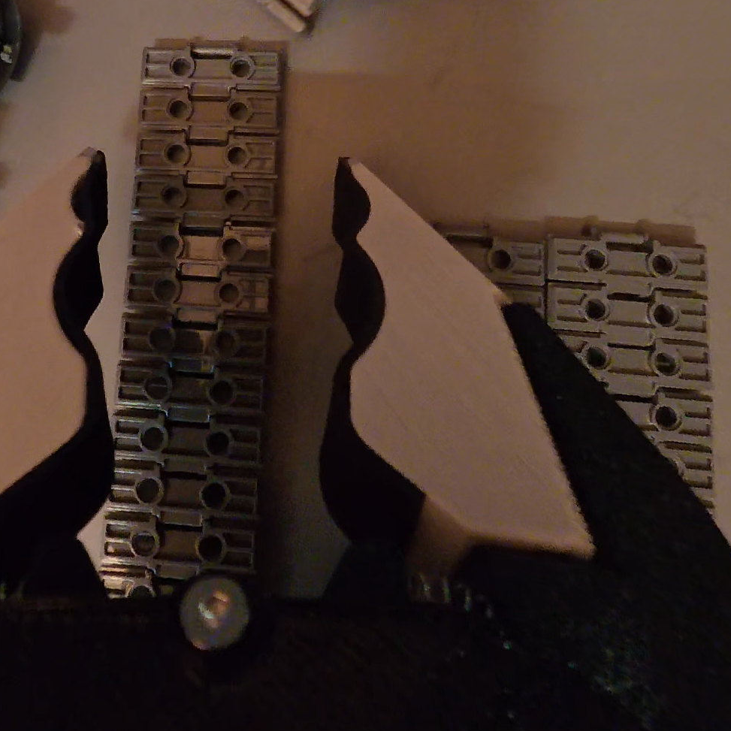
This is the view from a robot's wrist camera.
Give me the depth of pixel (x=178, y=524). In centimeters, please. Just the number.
15.3

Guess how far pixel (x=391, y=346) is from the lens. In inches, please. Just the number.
3.5

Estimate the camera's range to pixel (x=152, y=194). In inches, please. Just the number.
5.6

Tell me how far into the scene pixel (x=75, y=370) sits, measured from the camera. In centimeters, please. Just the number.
7.6

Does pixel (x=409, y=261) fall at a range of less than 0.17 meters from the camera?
yep

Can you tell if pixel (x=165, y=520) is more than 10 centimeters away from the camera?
yep

